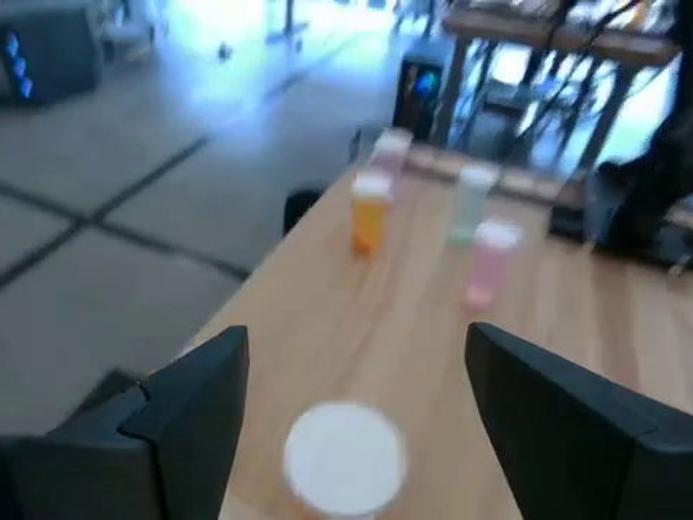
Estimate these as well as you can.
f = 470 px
(1) Picture a shutter sliding down over the image from the top. Which gets covered first: the small orange bottle at (373, 182) or the white cap at (344, 461)?
Solution: the small orange bottle
(2) After an up-down flip of the picture, where would the pink bottle at (498, 236) sit relative to the white cap at (344, 461): left or right?
Solution: right
(3) For someone opposite the camera, to bring the white cap at (344, 461) closer to the pink bottle at (498, 236), should I say move it to your left or right?
Solution: left
(4) To get the small orange bottle at (373, 182) sharp after focusing on the white cap at (344, 461), would the focus have to move farther out?
Solution: yes
